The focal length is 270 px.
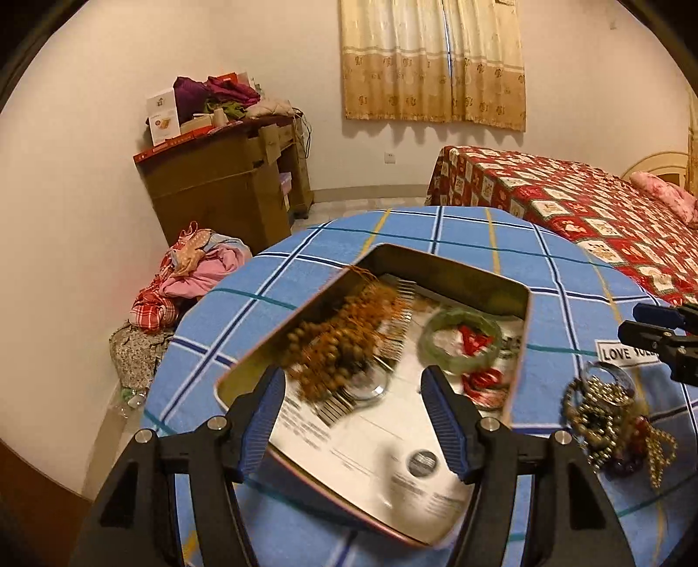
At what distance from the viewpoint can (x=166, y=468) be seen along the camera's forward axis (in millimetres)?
56

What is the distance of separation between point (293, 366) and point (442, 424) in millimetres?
128

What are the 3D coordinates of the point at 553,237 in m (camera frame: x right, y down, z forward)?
(0.304, -0.095, 0.312)

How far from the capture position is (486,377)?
170 millimetres

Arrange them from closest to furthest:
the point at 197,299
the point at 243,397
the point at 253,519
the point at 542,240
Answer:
the point at 243,397, the point at 253,519, the point at 542,240, the point at 197,299

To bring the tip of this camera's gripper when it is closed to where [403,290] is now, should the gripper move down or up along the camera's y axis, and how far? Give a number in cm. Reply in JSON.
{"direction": "up", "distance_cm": 4.5}

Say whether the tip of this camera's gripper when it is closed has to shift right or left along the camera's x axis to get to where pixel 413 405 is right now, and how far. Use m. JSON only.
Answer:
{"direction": "right", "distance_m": 0.042}

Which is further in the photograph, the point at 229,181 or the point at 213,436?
the point at 229,181

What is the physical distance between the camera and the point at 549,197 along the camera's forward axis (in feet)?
1.633

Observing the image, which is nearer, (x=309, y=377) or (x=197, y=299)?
(x=309, y=377)

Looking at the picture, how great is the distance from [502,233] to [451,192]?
35.87 inches

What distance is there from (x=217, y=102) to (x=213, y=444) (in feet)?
4.993

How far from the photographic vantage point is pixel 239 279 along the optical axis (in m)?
0.286

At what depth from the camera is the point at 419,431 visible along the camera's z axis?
0.154 meters

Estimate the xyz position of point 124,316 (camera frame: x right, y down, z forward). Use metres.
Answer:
(-0.943, 0.067, 0.816)

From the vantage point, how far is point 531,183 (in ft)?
1.903

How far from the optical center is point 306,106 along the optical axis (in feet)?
5.359

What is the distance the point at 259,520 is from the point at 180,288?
1.009 meters

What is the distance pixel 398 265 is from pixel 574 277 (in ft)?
0.743

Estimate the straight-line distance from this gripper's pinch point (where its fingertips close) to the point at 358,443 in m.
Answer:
0.058

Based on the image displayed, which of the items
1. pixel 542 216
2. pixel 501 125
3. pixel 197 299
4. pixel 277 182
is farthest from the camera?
pixel 501 125

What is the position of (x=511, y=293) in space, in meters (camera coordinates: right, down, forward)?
(0.132, -0.006, 0.194)

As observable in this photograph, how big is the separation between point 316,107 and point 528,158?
60.33 inches

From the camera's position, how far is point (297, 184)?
174.0cm

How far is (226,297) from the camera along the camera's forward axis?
0.262 metres

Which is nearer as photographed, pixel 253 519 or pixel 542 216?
pixel 253 519

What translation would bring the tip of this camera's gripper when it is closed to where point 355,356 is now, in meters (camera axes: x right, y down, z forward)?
(0.003, 0.002, 0.042)
